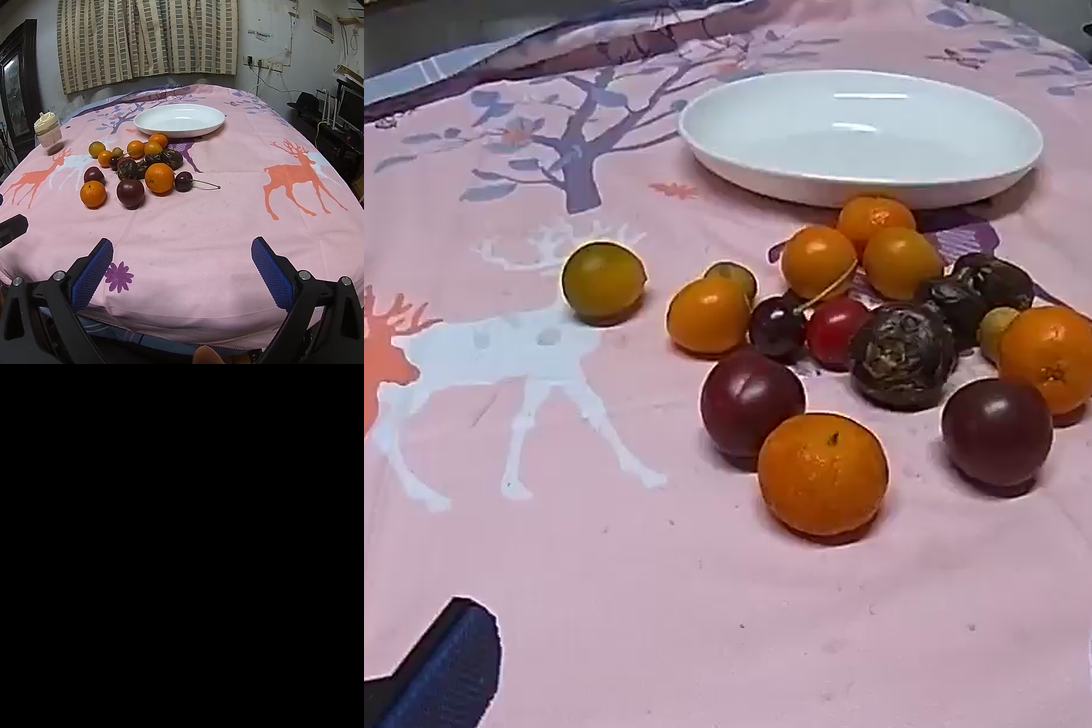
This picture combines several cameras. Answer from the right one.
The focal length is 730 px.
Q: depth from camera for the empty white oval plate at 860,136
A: 534 mm
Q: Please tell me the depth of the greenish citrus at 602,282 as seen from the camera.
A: 337 mm
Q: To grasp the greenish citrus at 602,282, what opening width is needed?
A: 43 mm
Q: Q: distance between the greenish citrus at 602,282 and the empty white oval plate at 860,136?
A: 286 mm
